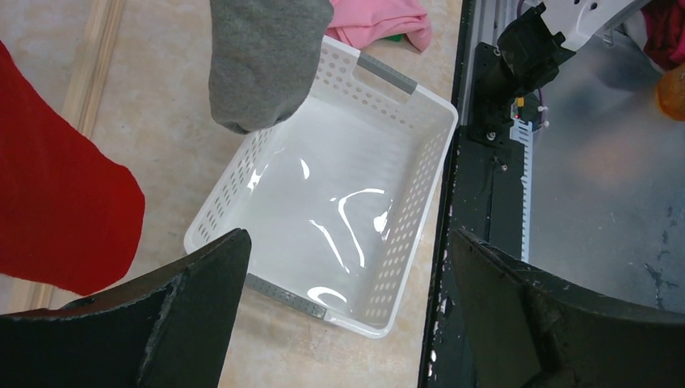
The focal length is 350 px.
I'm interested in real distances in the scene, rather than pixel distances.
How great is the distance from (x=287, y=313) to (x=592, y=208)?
0.498 m

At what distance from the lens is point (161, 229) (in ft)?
1.251

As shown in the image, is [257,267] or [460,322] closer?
[257,267]

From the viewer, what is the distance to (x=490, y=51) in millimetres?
603

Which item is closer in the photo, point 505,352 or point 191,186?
point 505,352

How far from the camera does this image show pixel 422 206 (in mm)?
388

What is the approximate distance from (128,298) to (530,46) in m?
0.510

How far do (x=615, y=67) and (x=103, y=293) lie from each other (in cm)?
88.6

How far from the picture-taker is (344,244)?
431mm

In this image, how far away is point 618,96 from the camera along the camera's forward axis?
658 mm

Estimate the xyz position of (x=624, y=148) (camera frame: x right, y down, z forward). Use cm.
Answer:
(49.3, -8.2, 61.6)

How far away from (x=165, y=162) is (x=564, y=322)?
1.400 feet

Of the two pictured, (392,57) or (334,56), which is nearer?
(334,56)

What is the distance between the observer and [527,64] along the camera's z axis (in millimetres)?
449

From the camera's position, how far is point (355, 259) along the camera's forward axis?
1.406 feet

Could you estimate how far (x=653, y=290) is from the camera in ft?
1.736

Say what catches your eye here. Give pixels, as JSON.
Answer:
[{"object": "red sock", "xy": [57, 202]}]

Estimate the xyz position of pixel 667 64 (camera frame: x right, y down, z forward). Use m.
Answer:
(0.632, -0.257, 0.684)
